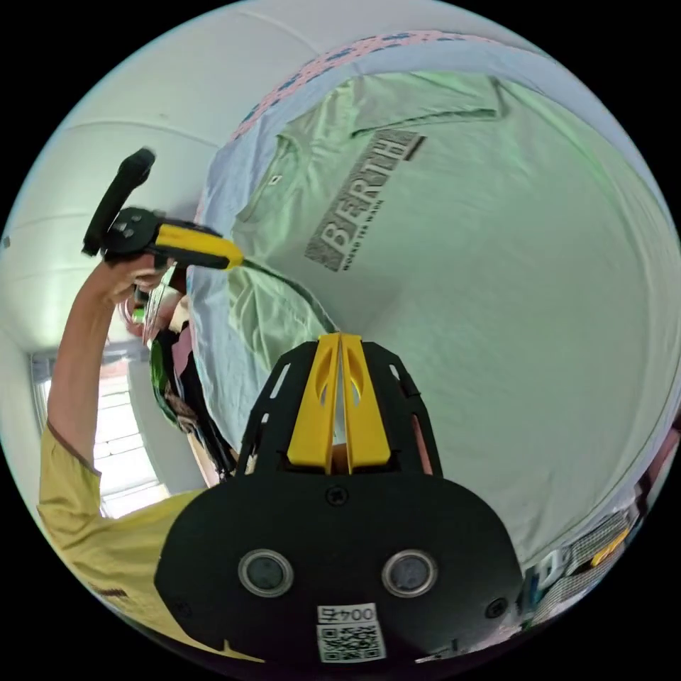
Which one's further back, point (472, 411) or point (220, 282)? Point (220, 282).
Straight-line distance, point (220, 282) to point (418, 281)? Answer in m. 0.399m.
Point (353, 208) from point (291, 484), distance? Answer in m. 0.245m.
